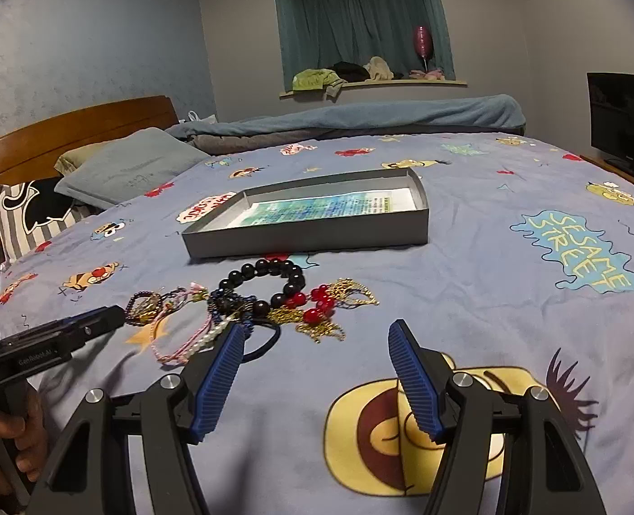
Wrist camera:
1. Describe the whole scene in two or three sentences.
A bed covered with a blue cartoon-print sheet holds a pile of beaded bracelets and gold-coloured chains, with a shallow grey tray just behind them. Two black gripper jaws with blue pads reach in from the bottom, and a hand holding a black device shows at the left edge. Pillows, a wooden headboard, a curtained window and a dark screen are in the background.
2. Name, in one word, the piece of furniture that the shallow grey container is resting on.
Bed
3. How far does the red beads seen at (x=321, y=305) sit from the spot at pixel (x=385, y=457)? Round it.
about 11 cm
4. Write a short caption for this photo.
Beaded jewelry beside a grey tray
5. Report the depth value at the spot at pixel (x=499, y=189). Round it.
about 36 cm
